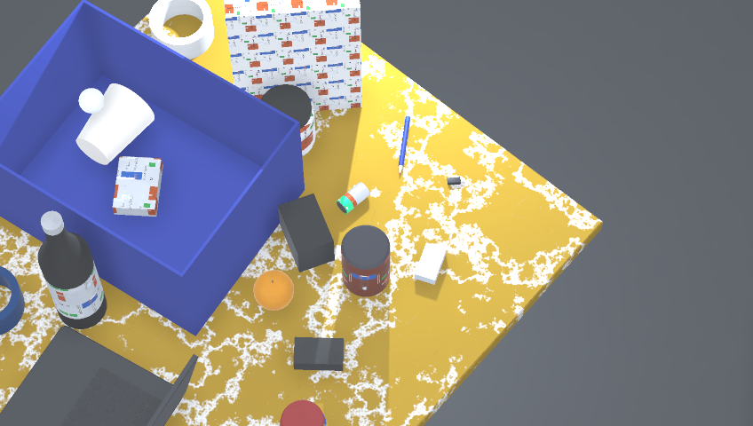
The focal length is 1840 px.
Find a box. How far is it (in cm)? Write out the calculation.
Position in the image: (138, 186)
Edges: (115, 183), (159, 189)
Size in the image = √((159 - 115)² + (189 - 183)²) = 44 px
True size ≈ 7.0 cm
Distance from the camera = focal length × true size / size in the image = 1840 × 7.0 / 44 = 292.7 cm
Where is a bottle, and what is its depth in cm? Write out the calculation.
Position in the image: (70, 274)
Edges: (44, 277), (93, 261)
Size in the image = √((93 - 44)² + (277 - 261)²) = 52 px
True size ≈ 7.4 cm
Distance from the camera = focal length × true size / size in the image = 1840 × 7.4 / 52 = 261.8 cm
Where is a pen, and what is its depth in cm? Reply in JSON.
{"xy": [404, 143], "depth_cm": 295.0}
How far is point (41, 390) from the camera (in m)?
2.758
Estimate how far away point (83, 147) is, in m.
2.909
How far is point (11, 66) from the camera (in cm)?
398.0
